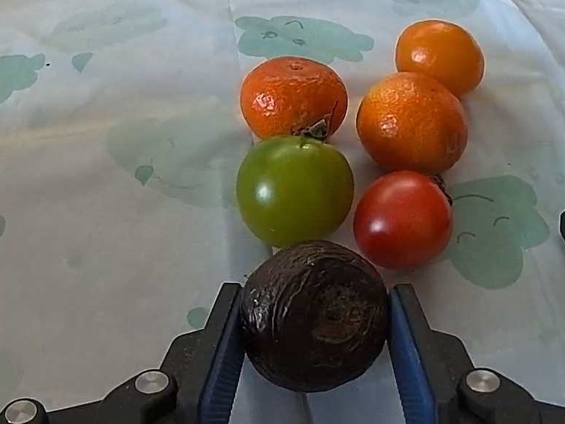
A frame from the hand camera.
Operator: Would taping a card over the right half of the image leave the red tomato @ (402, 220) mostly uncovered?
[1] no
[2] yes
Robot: [1]
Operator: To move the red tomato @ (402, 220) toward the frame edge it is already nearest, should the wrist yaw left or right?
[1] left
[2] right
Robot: [1]
